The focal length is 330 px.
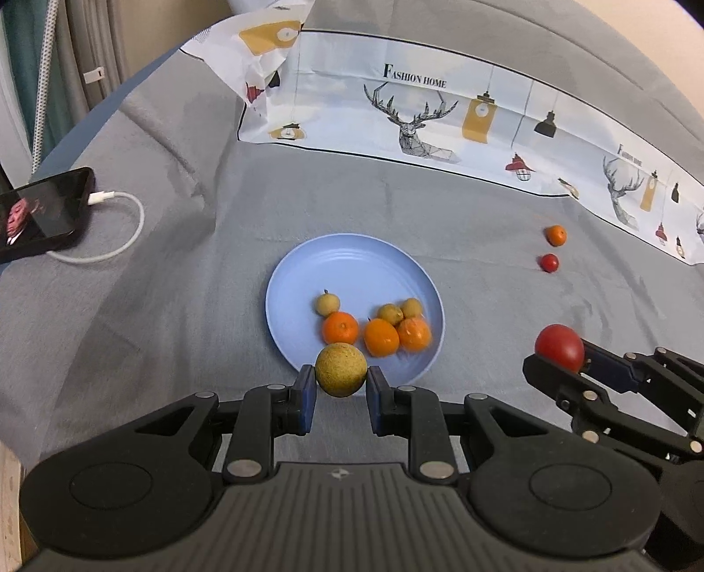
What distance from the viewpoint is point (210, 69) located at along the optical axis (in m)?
0.344

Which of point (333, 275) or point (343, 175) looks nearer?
point (333, 275)

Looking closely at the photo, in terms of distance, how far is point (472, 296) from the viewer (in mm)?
409

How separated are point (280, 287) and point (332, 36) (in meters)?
0.479

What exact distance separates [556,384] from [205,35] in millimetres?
572

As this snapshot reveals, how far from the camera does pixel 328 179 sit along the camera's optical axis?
1.576ft

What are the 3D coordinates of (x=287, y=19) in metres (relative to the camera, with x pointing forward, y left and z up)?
(0.400, 0.095, 0.460)

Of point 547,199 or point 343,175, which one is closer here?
point 343,175

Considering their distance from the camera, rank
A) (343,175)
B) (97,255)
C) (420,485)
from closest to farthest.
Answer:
(420,485)
(97,255)
(343,175)

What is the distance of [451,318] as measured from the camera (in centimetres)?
38.7

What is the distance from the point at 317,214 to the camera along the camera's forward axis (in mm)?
440

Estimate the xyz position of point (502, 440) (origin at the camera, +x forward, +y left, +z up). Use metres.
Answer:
(0.067, -0.038, -0.035)

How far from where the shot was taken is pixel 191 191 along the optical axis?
1.000ft

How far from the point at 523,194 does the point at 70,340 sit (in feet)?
2.304

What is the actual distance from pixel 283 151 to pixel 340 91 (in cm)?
19.2

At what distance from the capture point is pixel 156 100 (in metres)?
0.257

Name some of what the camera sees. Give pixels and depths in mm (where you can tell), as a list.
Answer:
- white charging cable [141,215]
- phone [42,214]
- blue plate [352,269]: 388 mm
- cherry tomato [549,263]: 448 mm
- printed white sheet [440,110]: 573 mm
- round yellow fruit [340,370]: 139 mm

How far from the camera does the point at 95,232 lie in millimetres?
195
